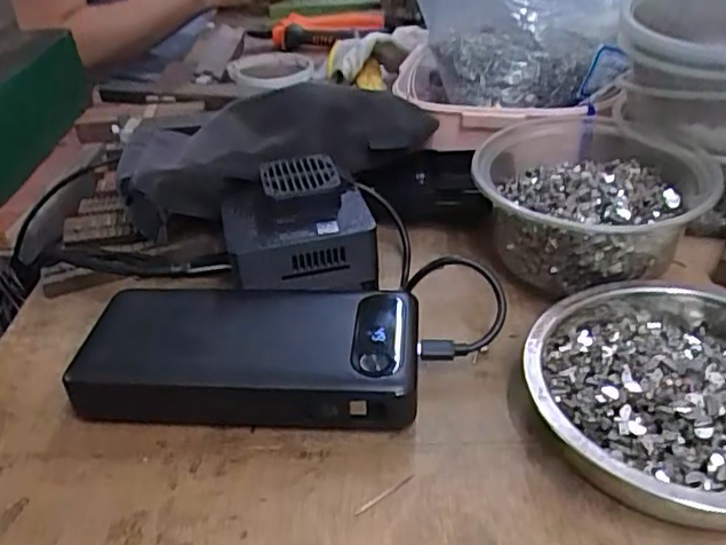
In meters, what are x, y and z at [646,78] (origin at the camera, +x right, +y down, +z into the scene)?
(0.148, -0.101, 0.361)

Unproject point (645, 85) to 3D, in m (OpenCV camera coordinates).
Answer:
(0.147, -0.097, 0.359)

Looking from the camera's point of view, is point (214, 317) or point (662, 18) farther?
point (662, 18)

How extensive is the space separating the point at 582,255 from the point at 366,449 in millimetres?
136

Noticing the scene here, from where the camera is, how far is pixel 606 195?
330mm

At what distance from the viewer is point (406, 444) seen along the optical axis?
0.934 ft

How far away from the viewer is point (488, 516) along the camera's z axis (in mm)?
255

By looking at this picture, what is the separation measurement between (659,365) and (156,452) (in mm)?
209

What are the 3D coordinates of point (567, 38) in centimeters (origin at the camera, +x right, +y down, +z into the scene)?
(13.1, -15.0, 44.2)

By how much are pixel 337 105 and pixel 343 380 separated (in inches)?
7.55

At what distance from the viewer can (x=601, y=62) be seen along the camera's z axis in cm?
43.3

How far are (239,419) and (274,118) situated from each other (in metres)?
0.182

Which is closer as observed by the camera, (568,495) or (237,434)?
(568,495)

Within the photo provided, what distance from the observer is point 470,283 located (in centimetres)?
36.2

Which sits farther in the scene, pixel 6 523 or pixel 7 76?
pixel 7 76

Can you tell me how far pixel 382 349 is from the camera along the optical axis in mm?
298

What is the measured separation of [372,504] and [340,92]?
0.262m

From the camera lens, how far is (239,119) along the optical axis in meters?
0.405

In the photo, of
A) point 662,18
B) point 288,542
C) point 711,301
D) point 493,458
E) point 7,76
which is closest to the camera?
point 288,542

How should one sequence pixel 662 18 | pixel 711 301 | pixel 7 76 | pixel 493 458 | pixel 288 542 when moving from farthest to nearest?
pixel 7 76 > pixel 662 18 > pixel 711 301 > pixel 493 458 > pixel 288 542

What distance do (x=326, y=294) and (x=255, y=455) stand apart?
88 mm

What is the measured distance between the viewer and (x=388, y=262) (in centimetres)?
40.2

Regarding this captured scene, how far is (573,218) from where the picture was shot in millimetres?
317
